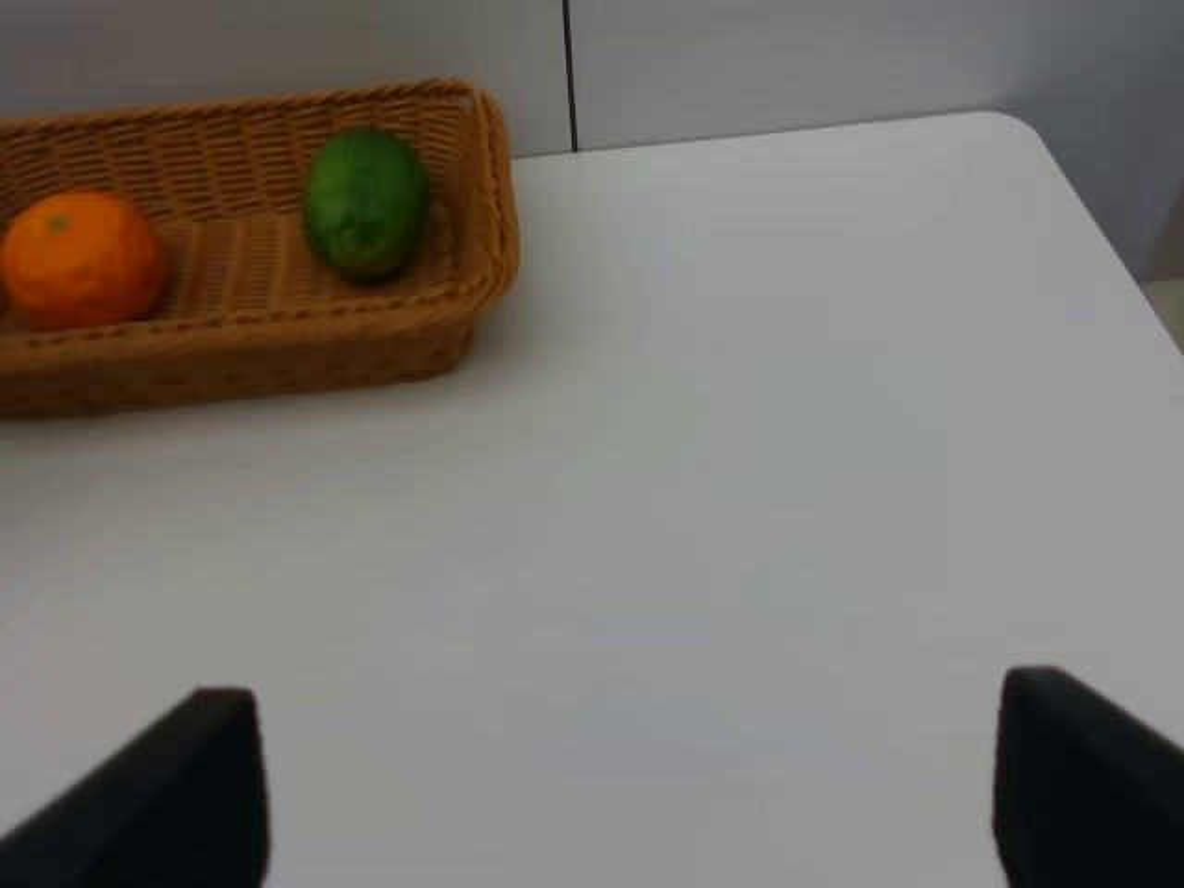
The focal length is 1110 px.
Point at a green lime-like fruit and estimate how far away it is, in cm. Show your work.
Location: (367, 176)
Opposite edges: (366, 128), (366, 280)
Size in the image = 280 - 128 = 152 px
Actual size: about 6.7 cm
Depth = focal length * actual size / size in the image = 1110 * 6.7 / 152 = 48.9 cm
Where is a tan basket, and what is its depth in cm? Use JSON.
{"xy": [256, 319], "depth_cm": 44.8}
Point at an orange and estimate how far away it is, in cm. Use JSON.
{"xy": [84, 263], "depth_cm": 47.9}
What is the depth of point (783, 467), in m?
0.454
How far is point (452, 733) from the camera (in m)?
0.384
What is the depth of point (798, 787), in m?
0.361
